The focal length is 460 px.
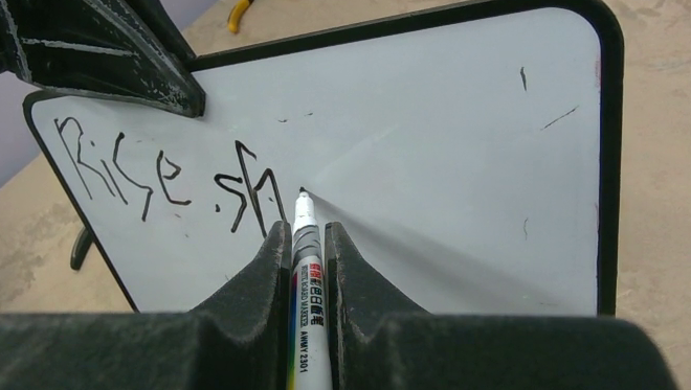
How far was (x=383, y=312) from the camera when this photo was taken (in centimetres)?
8.9

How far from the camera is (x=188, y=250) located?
10.32 inches

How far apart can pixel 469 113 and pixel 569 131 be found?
0.032m

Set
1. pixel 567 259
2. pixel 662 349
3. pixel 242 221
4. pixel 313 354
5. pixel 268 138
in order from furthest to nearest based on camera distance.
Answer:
1. pixel 242 221
2. pixel 268 138
3. pixel 567 259
4. pixel 313 354
5. pixel 662 349

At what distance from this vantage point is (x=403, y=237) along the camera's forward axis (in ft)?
0.650

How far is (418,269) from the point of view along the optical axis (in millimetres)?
205

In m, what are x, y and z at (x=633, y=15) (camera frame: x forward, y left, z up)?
(0.397, -0.246, 0.154)

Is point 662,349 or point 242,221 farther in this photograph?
point 242,221

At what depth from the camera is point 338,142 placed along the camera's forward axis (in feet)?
0.608

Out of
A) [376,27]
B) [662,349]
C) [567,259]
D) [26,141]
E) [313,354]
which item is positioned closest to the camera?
[662,349]

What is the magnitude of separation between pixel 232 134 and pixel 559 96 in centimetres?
13.2

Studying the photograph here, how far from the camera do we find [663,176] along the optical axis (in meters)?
0.312

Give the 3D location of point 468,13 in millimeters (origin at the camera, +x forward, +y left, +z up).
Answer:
(144, -38, 57)

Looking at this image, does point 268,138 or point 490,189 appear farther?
point 268,138

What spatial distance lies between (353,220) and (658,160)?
0.240 m

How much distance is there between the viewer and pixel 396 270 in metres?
0.209

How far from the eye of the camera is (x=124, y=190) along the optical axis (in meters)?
0.256

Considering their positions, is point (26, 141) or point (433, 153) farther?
point (26, 141)

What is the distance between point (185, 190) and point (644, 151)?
12.05 inches

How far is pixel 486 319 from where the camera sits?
36 mm

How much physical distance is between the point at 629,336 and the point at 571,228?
14.8 cm

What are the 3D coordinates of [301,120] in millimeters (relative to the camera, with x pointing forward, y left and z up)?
(187, 19, 31)

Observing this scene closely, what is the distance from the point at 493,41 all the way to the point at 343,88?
55mm
